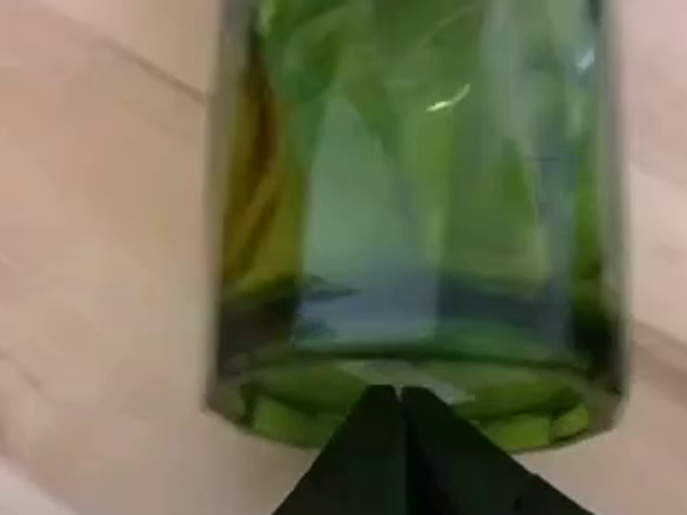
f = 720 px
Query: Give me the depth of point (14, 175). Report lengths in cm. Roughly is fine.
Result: 16 cm.
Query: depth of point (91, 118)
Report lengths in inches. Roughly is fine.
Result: 7 in.
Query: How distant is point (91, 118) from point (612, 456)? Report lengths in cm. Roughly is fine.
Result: 14 cm.
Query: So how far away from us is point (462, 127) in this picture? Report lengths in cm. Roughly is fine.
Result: 11 cm.
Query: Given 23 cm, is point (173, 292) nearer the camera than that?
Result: Yes.
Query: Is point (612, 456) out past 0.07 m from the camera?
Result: Yes.
